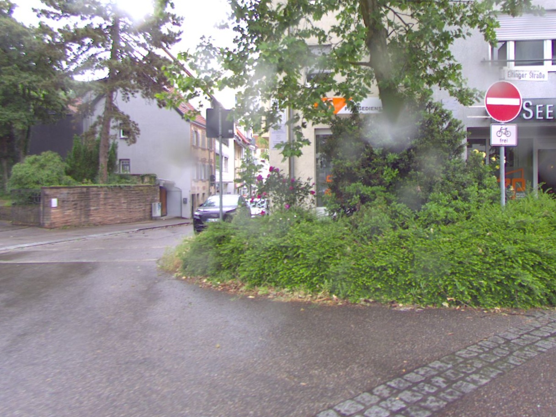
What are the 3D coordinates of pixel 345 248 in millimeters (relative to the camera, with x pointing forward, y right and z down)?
(6444, 972, 549)

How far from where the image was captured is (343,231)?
22.2 feet

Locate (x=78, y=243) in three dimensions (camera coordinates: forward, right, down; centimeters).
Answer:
(1563, -662, 110)

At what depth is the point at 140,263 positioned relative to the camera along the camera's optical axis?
9.82 m

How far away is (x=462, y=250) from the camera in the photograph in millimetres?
5747

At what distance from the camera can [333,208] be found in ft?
25.8

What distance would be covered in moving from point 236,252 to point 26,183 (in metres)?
18.1

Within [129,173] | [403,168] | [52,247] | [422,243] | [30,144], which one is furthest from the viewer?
[30,144]

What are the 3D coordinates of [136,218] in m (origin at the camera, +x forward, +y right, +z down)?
(28.64, -8.72, 0.57)

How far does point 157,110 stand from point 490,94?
29860 mm

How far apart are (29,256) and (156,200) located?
19738 millimetres

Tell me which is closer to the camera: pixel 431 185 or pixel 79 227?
pixel 431 185

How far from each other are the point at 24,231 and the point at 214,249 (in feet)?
49.7

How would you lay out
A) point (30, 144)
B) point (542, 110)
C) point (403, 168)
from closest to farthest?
1. point (403, 168)
2. point (542, 110)
3. point (30, 144)

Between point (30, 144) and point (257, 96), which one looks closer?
point (257, 96)

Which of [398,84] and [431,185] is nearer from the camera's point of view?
[431,185]

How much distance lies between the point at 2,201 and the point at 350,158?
85.6 ft

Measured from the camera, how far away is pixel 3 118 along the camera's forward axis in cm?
2618

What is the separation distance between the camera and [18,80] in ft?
87.3

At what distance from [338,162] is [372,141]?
67 centimetres

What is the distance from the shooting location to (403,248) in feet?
20.0

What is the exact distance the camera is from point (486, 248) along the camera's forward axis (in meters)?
5.73

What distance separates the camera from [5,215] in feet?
73.0
